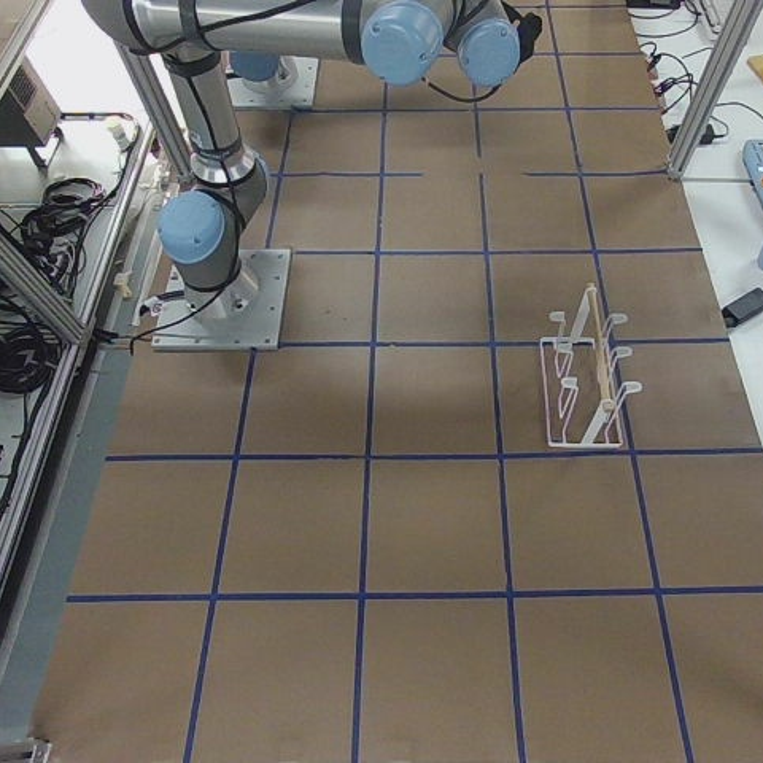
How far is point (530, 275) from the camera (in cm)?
126.7
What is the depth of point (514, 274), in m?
1.267
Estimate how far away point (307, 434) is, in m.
1.086
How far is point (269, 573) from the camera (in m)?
0.964
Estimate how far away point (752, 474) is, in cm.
103.8
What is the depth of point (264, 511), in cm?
101.3
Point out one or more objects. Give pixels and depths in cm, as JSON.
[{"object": "black cable bundle", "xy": [21, 358], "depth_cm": 199.7}, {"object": "aluminium frame post", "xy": [727, 56], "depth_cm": 114.1}, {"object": "black power adapter", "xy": [733, 312], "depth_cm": 128.1}, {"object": "white wire cup rack", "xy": [584, 396], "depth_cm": 111.6}]
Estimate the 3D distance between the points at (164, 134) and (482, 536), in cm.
107.1
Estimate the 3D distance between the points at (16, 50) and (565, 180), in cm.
157.7
